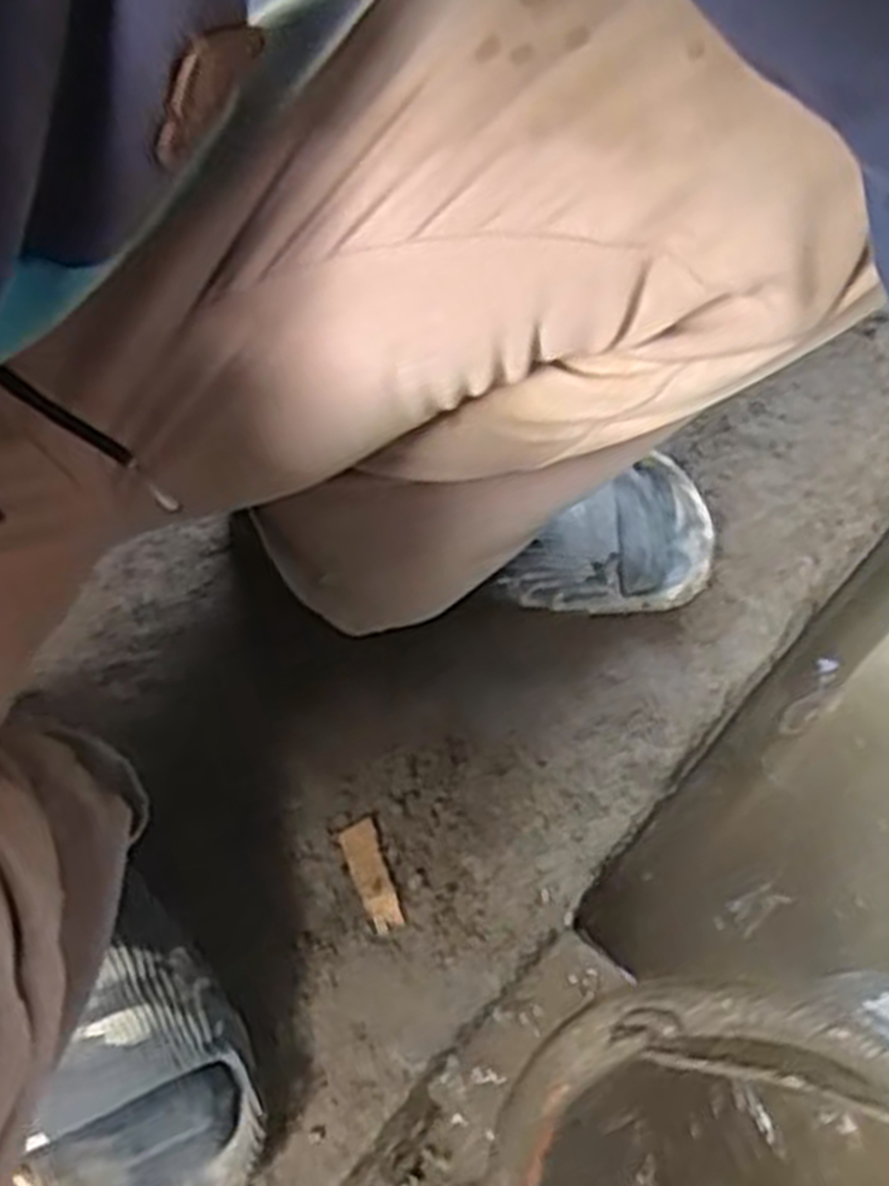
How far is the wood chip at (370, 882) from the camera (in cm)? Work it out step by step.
Edges: (352, 823), (389, 933)
Physical size ≈ 6.1 cm
Size in the image = √((389 − 352)² + (933 − 823)²) = 116 px
Focal length ≈ 1140 px
Distance = focal length × physical size ÷ size in the image = 1140 × 6.1 ÷ 116 = 59.9 cm
